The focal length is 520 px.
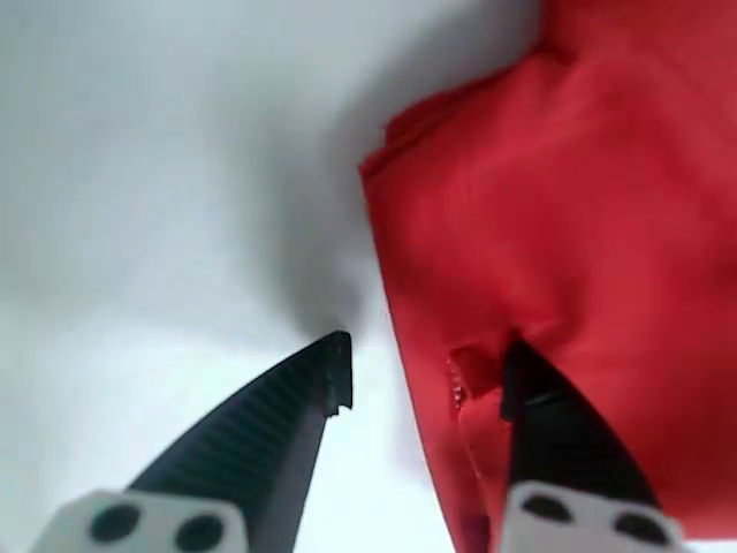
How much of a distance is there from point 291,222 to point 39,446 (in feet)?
0.298

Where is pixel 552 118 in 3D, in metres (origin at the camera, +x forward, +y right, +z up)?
(0.097, 0.032, 0.030)

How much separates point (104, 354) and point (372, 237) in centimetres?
6.9

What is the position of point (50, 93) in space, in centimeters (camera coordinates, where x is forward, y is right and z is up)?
(9.7, -6.2, 3.4)

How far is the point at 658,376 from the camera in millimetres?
124

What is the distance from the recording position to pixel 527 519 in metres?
0.072

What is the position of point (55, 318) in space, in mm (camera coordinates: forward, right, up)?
(117, -73, -9)

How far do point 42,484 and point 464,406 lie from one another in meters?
0.114

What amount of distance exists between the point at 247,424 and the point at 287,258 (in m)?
0.035

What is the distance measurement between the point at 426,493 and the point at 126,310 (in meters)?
0.090

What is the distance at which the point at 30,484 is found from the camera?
138mm

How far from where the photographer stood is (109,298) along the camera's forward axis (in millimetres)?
115

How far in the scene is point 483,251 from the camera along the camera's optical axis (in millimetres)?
110

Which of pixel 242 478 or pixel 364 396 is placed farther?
pixel 364 396

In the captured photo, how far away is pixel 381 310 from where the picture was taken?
0.384 ft

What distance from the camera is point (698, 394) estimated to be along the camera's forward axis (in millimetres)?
125

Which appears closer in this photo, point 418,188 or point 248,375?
point 418,188

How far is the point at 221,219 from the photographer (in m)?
0.108

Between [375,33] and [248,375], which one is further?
[248,375]

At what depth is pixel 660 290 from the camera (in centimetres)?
11.5
